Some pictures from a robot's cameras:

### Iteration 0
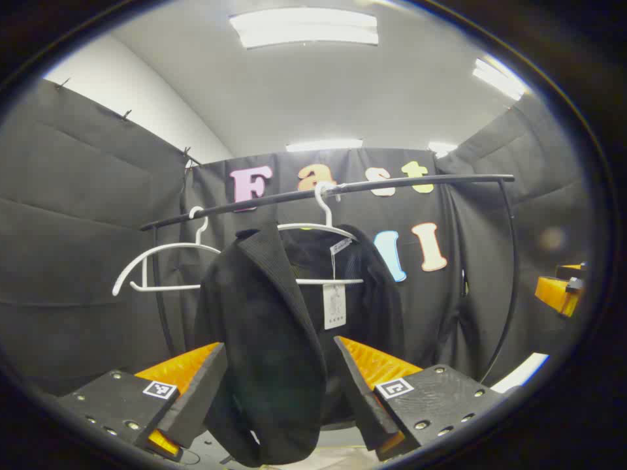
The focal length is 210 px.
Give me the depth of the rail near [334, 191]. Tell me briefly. Its depth is about 39.7cm.

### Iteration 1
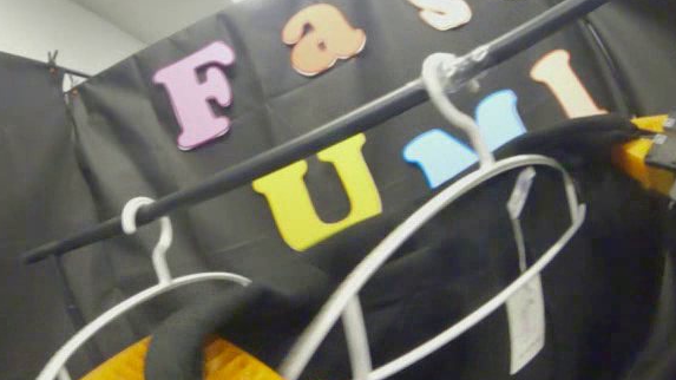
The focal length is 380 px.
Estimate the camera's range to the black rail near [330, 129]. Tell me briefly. About 28.4cm from the camera.
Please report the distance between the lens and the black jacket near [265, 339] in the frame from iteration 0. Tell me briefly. It's 22.0cm away.
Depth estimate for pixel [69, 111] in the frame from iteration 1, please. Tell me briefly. It's roughly 102.6cm from the lens.
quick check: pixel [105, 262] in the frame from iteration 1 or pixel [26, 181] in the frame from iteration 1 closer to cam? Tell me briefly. Going with pixel [26, 181] in the frame from iteration 1.
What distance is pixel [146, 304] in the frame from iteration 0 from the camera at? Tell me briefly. 73.8cm.
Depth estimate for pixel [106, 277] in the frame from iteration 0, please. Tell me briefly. Maybe 54.5cm.
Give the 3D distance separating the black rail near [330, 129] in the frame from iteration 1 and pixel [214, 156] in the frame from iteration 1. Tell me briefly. It's about 84.9cm.
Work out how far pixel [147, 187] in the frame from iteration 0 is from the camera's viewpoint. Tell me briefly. The depth is 86.7cm.
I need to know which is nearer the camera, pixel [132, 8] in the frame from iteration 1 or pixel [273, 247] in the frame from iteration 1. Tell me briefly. Pixel [273, 247] in the frame from iteration 1 is in front.
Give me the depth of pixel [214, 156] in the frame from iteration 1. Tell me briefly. 105.3cm or so.
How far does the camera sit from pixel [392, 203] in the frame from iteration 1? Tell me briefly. Roughly 96.9cm.
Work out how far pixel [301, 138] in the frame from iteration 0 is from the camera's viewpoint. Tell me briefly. About 274.5cm from the camera.
